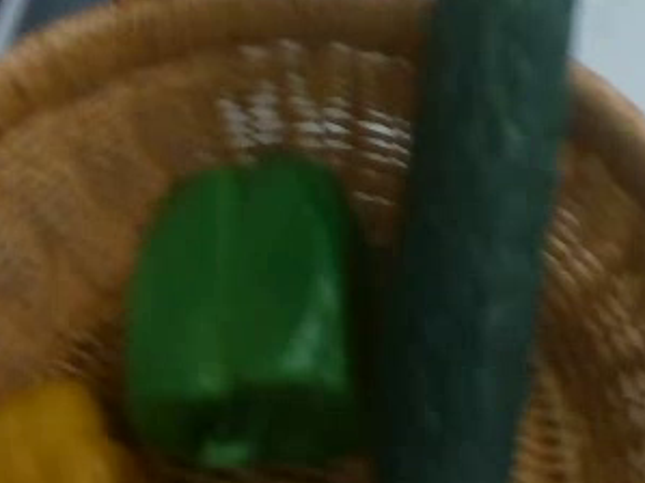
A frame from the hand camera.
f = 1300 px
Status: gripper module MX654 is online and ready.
[request] What is the depth value of pixel x=251, y=356 (cm)? Digits only.
[reply] 33
[request] In the actual world, the cucumber seen at x=473, y=322 is how far from the green pepper seen at x=246, y=318 (cm)? Digits only.
[reply] 6
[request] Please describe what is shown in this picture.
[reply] The blurry picture shows a green bell pepper, a long dark green cucumber and part of a yellow object in a brown woven basket.
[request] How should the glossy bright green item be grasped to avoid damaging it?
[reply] Gently, around its sides, without squeezing.
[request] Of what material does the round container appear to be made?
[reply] It appears to be made of woven wicker.
[request] Quick one: depth of the green pepper seen at x=246, y=318 (cm)? Digits only.
[reply] 33
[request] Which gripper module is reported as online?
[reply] Module MX654.
